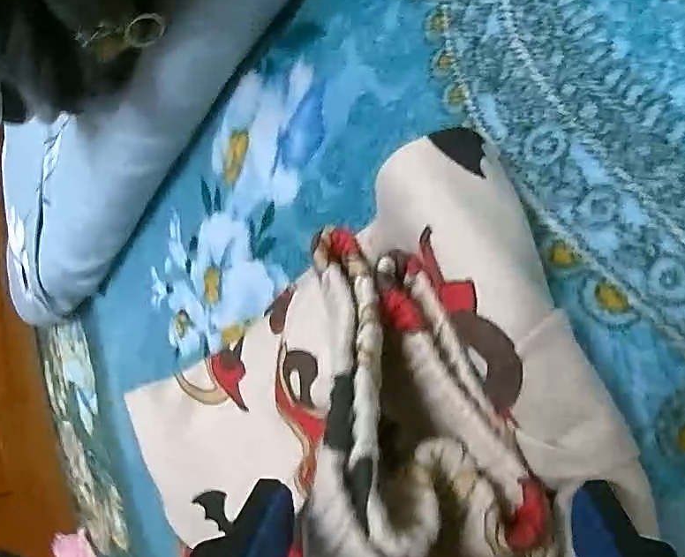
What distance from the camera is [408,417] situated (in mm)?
133

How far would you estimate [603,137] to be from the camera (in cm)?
11.6

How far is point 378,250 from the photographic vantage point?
149 millimetres

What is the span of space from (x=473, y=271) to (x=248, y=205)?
0.502 feet

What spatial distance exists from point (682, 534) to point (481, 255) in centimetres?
8.4

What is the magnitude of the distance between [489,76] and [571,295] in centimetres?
6.6

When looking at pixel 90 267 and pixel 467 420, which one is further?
pixel 90 267

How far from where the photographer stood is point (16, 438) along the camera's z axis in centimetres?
78.8

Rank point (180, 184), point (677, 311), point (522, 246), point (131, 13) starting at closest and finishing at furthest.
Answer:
point (677, 311) → point (522, 246) → point (131, 13) → point (180, 184)

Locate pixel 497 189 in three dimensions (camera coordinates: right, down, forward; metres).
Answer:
(0.037, -0.022, 0.128)

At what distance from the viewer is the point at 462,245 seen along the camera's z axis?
0.414 feet

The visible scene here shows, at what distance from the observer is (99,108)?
0.311 metres

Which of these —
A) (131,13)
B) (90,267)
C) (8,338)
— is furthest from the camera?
(8,338)

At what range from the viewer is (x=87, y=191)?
361mm

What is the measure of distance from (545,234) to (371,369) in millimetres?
55

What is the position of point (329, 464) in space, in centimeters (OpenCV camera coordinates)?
(-0.4, 4.3, 12.1)

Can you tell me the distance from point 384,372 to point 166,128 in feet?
0.684

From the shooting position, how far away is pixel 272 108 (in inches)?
9.17

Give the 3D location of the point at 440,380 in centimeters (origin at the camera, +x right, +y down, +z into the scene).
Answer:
(2.3, 2.4, 12.8)

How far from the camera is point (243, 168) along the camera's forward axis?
256 mm

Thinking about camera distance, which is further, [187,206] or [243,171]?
[187,206]

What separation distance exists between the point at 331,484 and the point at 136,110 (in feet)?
0.793

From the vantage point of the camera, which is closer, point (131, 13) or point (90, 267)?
point (131, 13)
